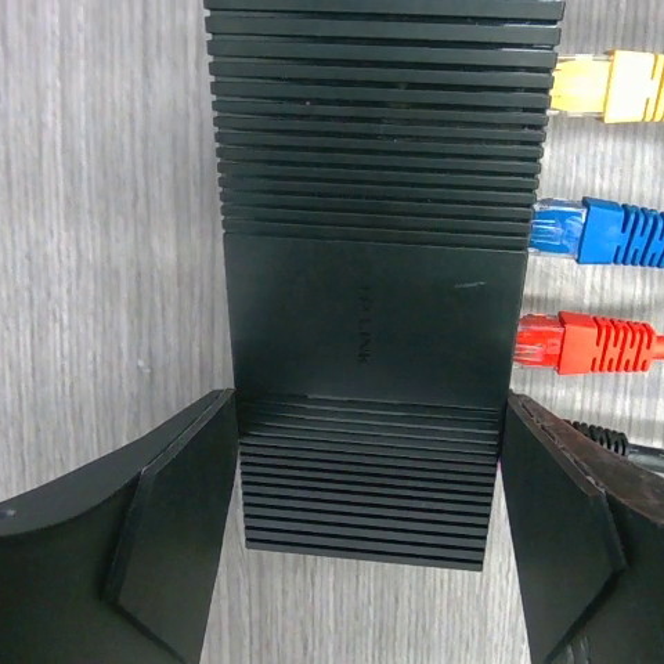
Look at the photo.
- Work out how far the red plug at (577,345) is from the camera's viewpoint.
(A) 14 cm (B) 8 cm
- (A)
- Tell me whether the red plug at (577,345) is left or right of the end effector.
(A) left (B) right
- (B)
